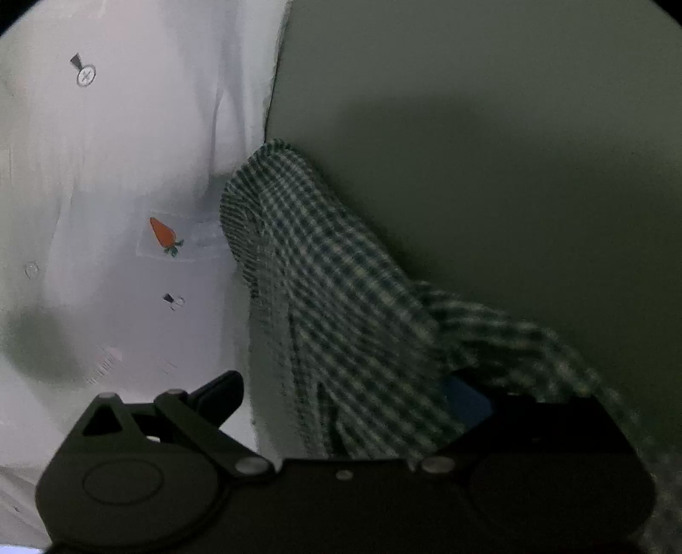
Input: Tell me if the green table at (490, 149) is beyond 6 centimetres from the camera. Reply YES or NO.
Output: YES
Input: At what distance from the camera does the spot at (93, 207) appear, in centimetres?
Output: 30.9 centimetres
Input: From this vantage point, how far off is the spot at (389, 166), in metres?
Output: 0.170 metres
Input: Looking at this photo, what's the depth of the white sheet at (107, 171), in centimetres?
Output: 29.1 centimetres
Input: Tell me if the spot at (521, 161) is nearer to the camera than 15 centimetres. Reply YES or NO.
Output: YES
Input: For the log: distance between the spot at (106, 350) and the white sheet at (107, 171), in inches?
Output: 13.1 inches
